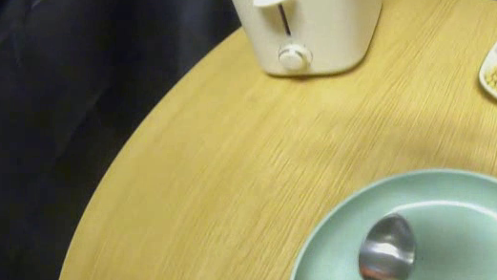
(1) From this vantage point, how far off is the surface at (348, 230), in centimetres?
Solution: 21.0cm.
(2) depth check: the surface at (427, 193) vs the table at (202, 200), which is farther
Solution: The table at (202, 200).
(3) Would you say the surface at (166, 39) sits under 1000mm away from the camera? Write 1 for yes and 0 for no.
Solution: 1
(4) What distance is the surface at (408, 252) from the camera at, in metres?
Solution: 0.184m.
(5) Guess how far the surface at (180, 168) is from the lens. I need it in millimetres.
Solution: 354mm.
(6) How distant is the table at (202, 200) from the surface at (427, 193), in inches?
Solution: 8.4in.
